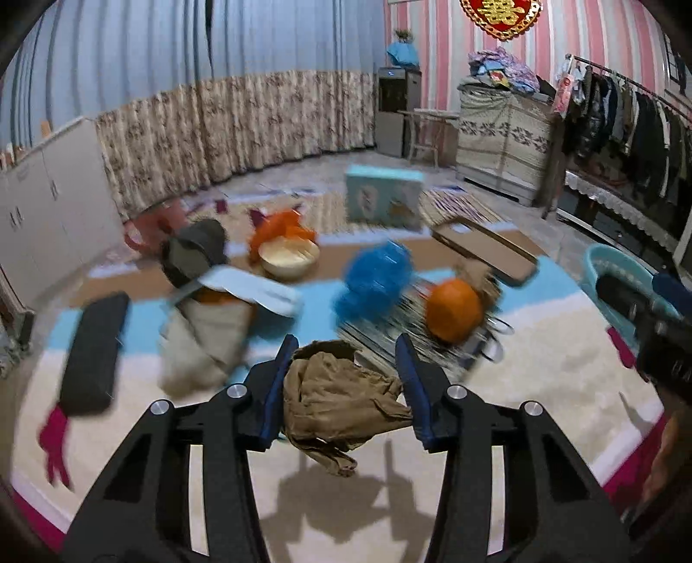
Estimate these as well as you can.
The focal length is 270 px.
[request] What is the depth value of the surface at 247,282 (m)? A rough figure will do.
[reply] roughly 0.23 m
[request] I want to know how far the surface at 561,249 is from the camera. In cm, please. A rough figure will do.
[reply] roughly 125 cm
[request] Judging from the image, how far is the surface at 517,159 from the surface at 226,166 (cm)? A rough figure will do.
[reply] roughly 242 cm
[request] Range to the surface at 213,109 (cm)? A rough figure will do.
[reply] roughly 169 cm
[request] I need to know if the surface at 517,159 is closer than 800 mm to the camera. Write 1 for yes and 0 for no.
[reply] 0
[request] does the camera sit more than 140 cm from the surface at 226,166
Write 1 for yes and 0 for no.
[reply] 1
